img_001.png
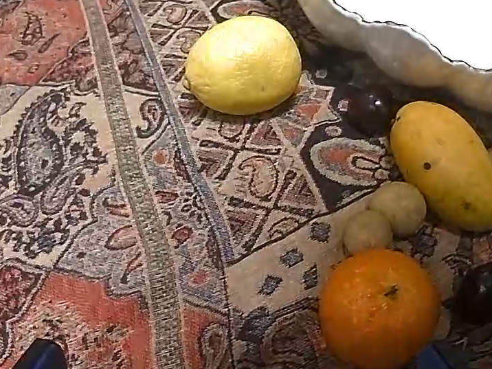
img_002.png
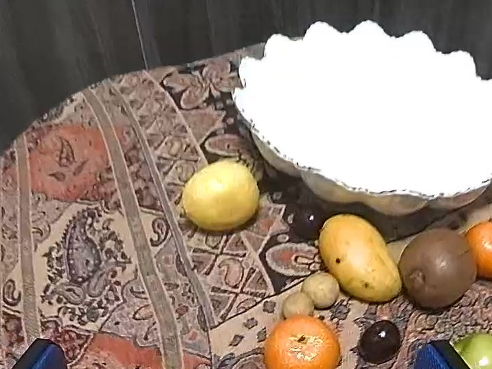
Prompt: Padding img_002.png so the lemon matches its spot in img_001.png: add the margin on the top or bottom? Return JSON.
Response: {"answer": "bottom"}

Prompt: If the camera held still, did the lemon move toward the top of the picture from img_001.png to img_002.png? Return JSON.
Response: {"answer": "no"}

